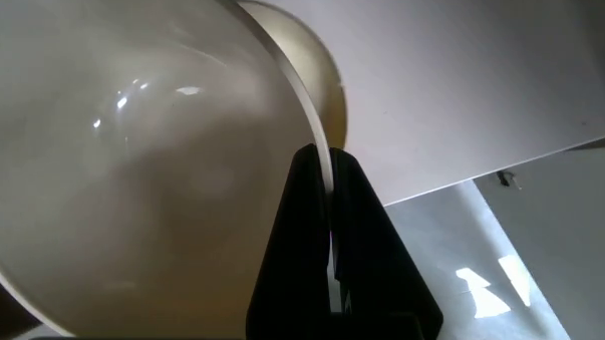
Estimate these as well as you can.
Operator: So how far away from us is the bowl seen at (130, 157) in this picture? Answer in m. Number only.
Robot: 0.190
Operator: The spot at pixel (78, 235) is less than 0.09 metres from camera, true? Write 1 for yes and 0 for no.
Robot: 0
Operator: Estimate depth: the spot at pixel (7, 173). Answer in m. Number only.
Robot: 0.158
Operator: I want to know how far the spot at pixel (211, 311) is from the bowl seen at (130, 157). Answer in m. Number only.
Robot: 0.098
